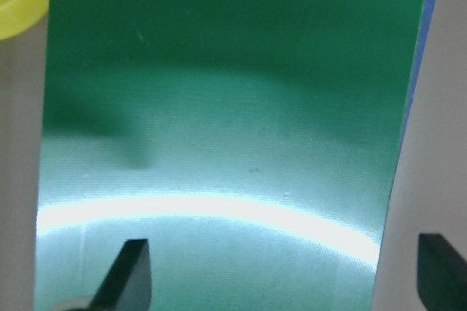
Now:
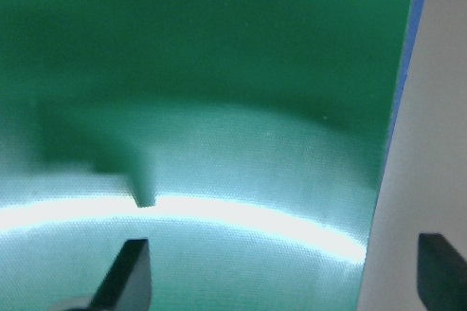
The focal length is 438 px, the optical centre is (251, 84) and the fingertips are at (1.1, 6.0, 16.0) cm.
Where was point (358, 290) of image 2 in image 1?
[372, 291]
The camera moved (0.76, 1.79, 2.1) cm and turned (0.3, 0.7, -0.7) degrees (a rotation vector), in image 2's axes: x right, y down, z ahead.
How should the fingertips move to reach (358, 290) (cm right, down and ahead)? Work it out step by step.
In image 1: (372, 291)
Lens distortion: small
Without the rotation = (372, 291) rotated by (-0.3, -0.7, 0.7) degrees = (364, 295)
Shift in x = 364 − 358 = 6 px, too small to triangulate
Depth ≈ 18.4 cm
Right of the camera = (x − centre x) × depth / focal length = (358 − 251) × 18.4 / 438 = 4.5 cm
Down from the camera = (y − centre y) × depth / focal length = (290 − 84) × 18.4 / 438 = 8.7 cm
From the fingertips = (right, down, depth) − fingertips = (4.5, 8.7, 18.4) − (1.1, 6.0, 16.0) = (3.4, 2.7, 2.4) cm
Between the fingers? no
